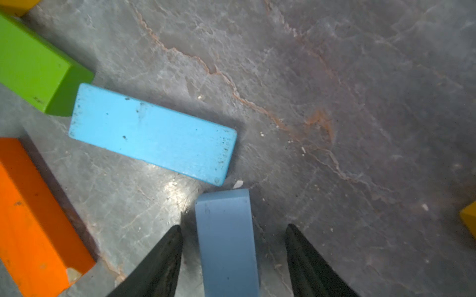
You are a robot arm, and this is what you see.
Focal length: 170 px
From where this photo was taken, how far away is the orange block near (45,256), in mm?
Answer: 90 millimeters
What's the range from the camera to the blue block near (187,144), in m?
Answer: 0.086 meters
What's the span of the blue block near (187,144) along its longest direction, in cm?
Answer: 8.7 centimeters
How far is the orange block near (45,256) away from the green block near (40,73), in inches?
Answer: 3.6 inches
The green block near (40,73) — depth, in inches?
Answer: 3.5 inches
